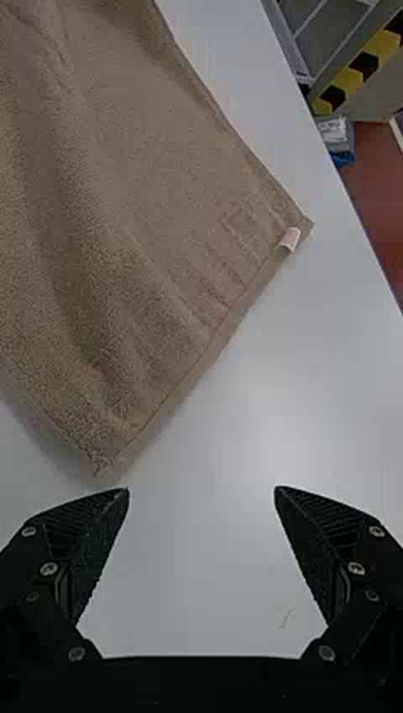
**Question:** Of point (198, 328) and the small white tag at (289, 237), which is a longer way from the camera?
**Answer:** the small white tag at (289, 237)

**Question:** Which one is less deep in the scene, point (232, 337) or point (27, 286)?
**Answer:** point (27, 286)

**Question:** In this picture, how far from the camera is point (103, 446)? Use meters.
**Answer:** about 0.230 m

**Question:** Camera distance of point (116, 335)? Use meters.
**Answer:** about 0.241 m

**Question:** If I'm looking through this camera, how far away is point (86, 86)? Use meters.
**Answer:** about 0.285 m

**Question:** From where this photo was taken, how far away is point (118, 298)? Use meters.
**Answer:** about 0.249 m

